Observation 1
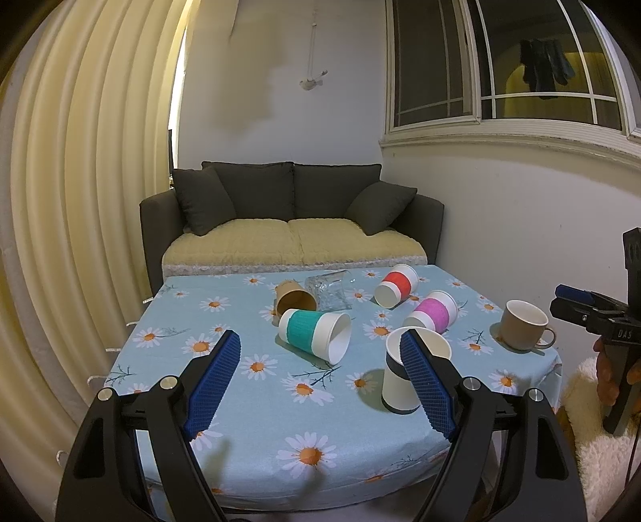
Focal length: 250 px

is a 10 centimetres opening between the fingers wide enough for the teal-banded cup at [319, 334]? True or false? True.
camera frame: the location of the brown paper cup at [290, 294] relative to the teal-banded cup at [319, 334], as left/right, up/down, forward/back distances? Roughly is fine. Left 5 centimetres, up 4 centimetres, forward 10 centimetres.
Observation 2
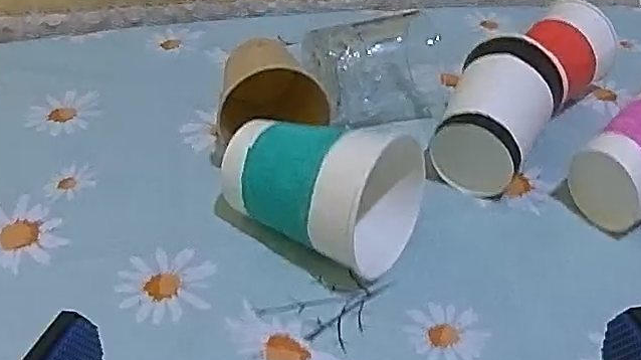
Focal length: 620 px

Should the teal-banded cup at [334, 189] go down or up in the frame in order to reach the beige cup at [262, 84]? Up.
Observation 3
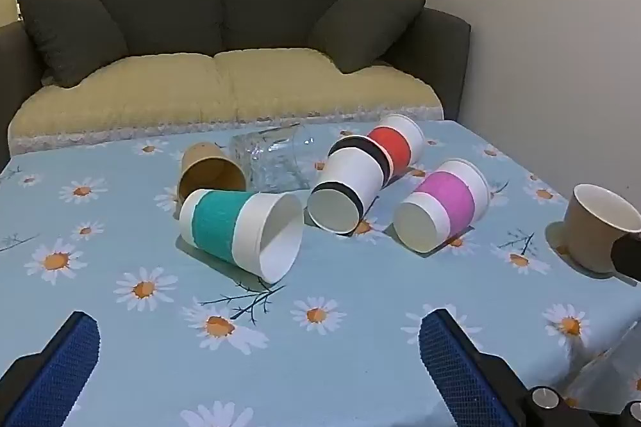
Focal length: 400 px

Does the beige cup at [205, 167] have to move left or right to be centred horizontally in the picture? Right.
